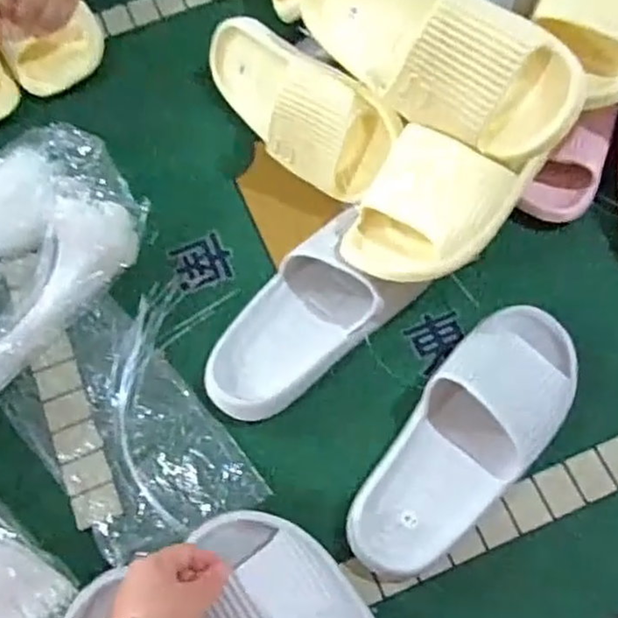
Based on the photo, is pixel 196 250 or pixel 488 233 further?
pixel 196 250

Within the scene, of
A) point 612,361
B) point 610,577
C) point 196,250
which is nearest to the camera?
point 610,577

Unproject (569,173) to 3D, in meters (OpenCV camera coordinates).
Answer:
(0.244, -0.126, 0.616)

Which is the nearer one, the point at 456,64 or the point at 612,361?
the point at 456,64

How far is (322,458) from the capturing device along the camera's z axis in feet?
1.848

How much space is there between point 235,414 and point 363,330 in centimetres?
13.2

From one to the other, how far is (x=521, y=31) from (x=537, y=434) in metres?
0.312

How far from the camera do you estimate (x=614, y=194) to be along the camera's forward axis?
24.65 inches

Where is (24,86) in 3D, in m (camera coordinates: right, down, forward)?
(-0.298, -0.232, 0.739)

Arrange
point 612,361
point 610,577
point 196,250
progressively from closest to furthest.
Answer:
1. point 610,577
2. point 612,361
3. point 196,250

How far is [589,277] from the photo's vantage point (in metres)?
0.606

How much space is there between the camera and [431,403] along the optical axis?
0.551 metres

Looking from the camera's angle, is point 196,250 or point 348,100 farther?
point 196,250

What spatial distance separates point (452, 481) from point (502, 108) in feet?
0.999

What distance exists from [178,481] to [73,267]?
21.6 centimetres

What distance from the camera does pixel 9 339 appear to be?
0.594m

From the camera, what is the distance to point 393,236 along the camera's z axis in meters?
0.572

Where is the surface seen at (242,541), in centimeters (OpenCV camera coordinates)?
(-5.1, 17.9, 49.5)

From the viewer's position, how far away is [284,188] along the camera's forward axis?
68.6cm

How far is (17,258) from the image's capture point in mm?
644

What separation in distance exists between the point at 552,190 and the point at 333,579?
402 mm

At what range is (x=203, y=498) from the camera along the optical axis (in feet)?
1.799

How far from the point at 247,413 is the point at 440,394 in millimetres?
168
